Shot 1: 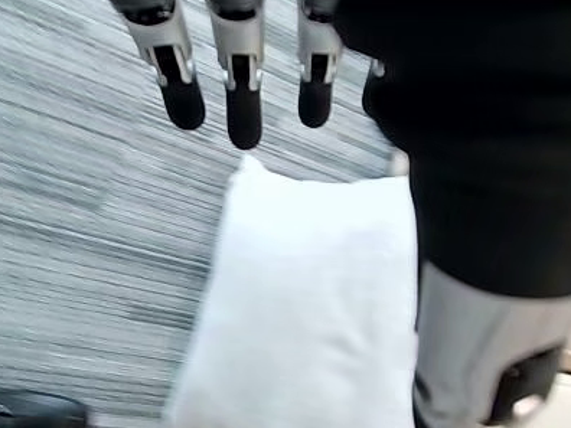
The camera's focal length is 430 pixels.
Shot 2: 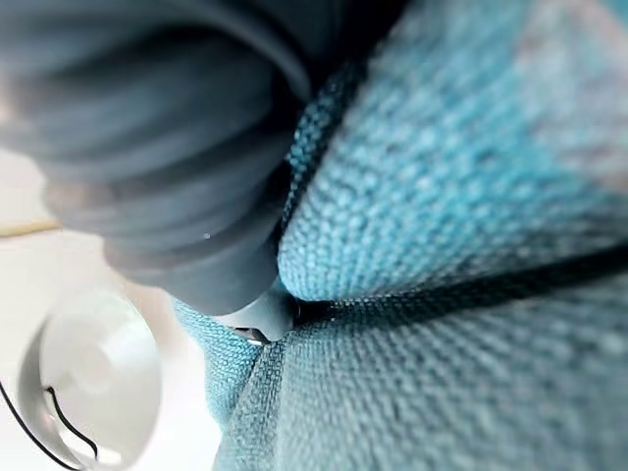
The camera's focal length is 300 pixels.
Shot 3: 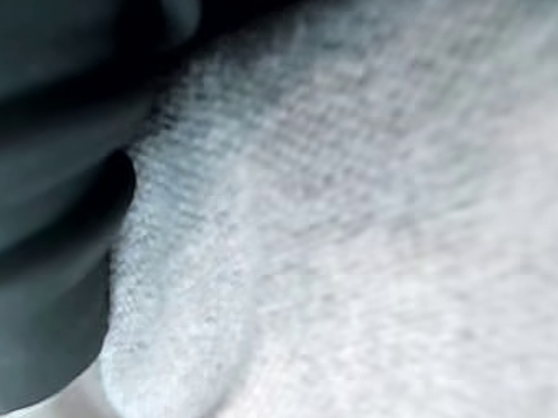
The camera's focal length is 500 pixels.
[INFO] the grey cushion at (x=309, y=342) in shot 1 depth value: 415 millimetres
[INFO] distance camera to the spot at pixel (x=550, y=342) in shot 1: 68 millimetres
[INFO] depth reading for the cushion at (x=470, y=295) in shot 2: 53 millimetres
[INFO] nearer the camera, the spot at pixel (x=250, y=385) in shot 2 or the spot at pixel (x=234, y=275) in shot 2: the spot at pixel (x=234, y=275) in shot 2
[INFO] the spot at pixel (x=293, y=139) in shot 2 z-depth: 63 millimetres
